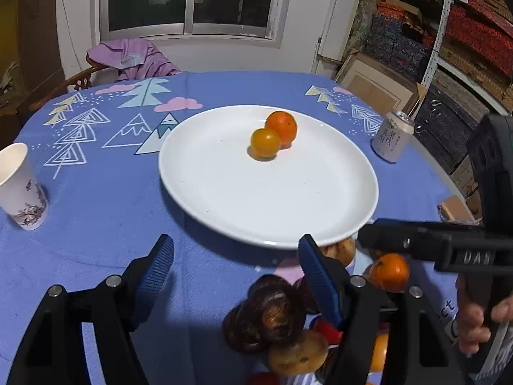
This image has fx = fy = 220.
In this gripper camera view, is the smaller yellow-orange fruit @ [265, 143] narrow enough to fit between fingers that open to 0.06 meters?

yes

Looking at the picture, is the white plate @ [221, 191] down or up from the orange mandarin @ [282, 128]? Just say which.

down

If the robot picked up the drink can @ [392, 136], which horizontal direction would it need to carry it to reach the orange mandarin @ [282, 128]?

left

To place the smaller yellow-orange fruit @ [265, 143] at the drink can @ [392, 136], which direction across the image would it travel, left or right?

right

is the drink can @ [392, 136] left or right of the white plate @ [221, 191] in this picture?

right

